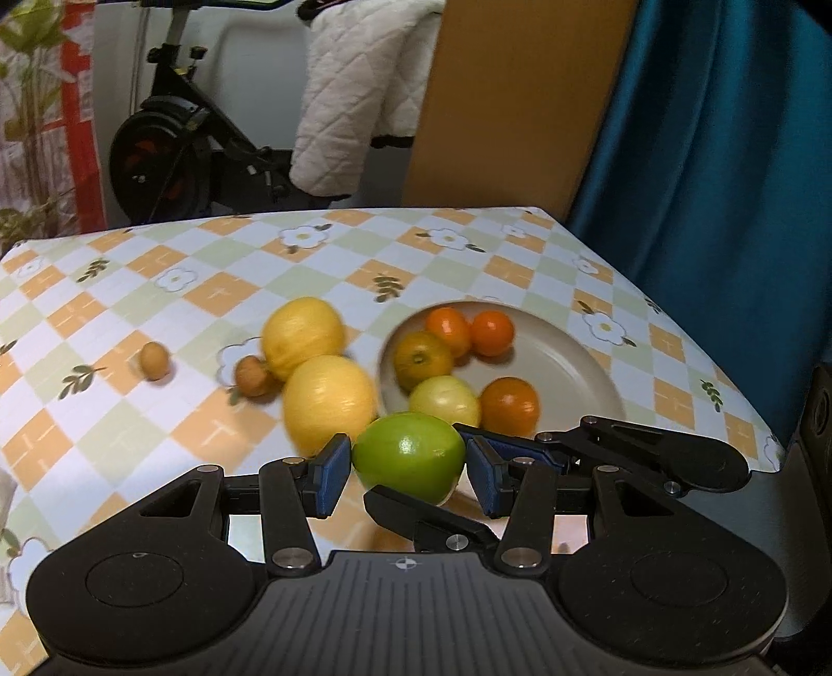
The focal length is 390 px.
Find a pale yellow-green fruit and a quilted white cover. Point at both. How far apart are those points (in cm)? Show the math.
Pale yellow-green fruit: at (445, 401), depth: about 22.8 cm
Quilted white cover: at (359, 94), depth: about 65.5 cm
Gap in the image plane: about 56.1 cm
Depth gap = 65.5 - 22.8 = 42.7 cm
Straight-line distance = sqrt(gap in the image plane^2 + depth gap^2) = sqrt(56.1^2 + 42.7^2) = 70.5 cm
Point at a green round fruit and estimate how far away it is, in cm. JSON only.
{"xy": [410, 456], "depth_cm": 13.8}
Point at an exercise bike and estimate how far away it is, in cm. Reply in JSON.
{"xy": [172, 156], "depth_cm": 91.4}
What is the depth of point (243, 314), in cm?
31.5
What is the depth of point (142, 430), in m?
0.216
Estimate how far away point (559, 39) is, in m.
0.446
